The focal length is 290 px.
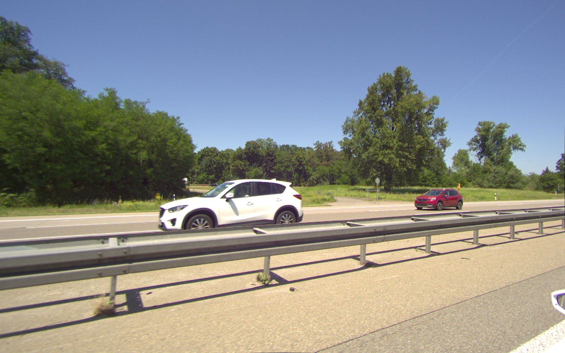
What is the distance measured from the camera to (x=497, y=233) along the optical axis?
8.74m

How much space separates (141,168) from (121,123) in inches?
254

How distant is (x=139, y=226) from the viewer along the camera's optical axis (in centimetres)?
1051

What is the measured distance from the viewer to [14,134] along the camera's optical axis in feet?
89.0

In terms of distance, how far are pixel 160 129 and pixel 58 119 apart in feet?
50.1

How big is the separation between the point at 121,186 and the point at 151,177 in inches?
253

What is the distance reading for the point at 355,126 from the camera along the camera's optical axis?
54.5 m

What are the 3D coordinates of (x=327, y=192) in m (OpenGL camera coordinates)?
(1.49, -0.46, -10.13)

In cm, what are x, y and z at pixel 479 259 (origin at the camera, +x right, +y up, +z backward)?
(379, -151, -563)

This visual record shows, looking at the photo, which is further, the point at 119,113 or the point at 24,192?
the point at 119,113

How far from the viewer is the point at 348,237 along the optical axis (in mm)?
4733

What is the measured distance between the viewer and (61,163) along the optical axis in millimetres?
30702

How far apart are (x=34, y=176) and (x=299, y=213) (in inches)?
1325

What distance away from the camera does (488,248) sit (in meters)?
6.74

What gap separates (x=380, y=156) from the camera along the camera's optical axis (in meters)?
49.1

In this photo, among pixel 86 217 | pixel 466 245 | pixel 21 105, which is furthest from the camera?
pixel 21 105

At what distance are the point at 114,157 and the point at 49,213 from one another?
2234 centimetres

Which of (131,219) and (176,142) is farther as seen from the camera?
(176,142)

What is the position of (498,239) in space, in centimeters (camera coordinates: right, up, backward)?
(564, -156, -766)

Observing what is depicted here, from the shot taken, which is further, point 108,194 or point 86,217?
point 108,194

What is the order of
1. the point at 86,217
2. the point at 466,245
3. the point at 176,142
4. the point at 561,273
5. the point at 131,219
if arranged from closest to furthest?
the point at 561,273 < the point at 466,245 < the point at 131,219 < the point at 86,217 < the point at 176,142

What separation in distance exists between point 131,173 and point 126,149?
3564 millimetres

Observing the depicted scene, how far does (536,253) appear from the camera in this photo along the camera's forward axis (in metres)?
6.17
